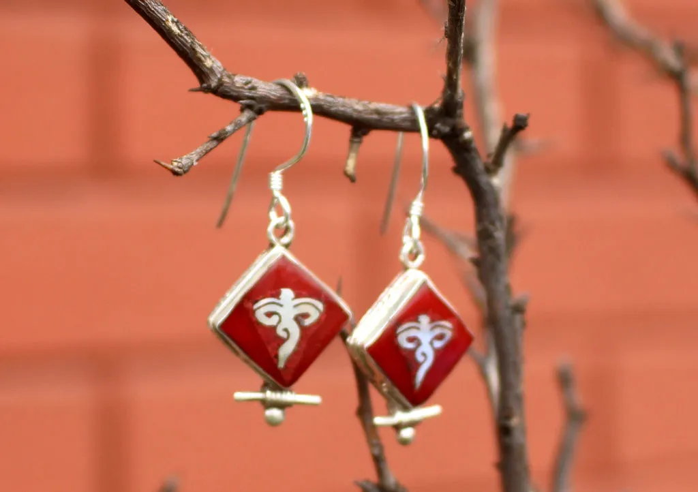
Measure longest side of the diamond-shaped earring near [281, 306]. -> 4.2 centimeters
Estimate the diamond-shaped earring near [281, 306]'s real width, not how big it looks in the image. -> 1.6 centimeters
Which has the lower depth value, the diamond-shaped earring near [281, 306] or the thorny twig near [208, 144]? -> The thorny twig
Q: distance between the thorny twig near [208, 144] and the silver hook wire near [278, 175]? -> 2.7 centimeters
